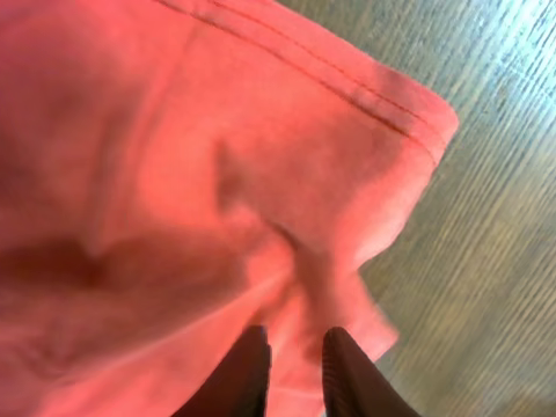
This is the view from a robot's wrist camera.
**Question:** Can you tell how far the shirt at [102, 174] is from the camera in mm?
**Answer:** 134 millimetres from the camera.

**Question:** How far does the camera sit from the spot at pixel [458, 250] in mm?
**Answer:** Estimated at 139 millimetres.

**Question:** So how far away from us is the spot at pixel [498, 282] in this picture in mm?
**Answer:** It's 143 millimetres away.

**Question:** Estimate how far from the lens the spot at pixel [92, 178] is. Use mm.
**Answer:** About 135 millimetres from the camera.

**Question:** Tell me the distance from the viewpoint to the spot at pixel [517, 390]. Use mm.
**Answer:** Looks like 163 millimetres.

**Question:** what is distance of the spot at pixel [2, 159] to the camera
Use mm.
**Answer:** Approximately 136 millimetres.

